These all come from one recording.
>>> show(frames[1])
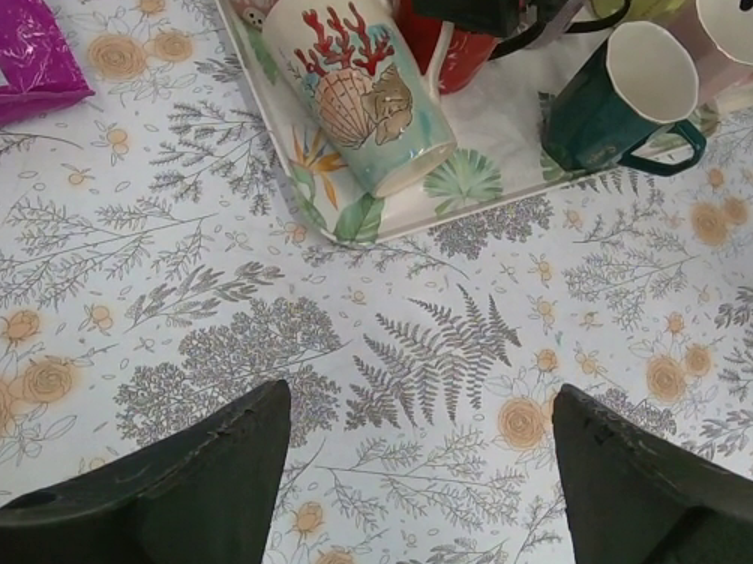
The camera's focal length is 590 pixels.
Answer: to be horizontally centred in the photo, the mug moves left.
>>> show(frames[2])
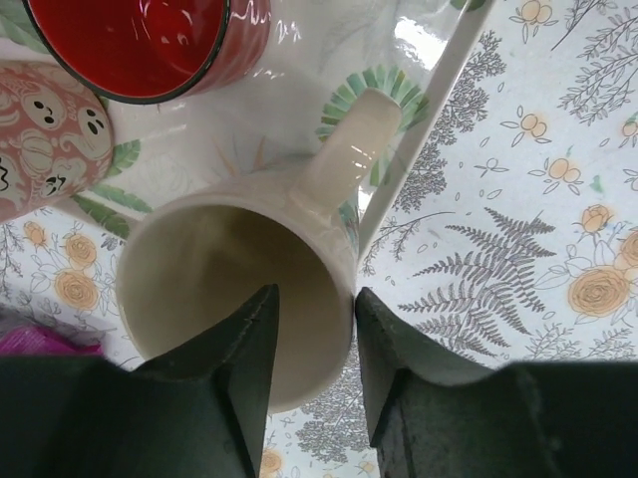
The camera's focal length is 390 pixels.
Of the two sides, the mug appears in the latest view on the left.
